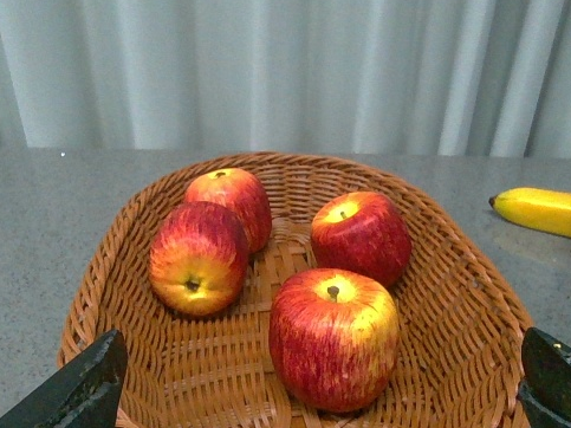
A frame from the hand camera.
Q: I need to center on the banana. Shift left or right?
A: Right
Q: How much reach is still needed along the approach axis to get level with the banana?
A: Approximately 327 mm
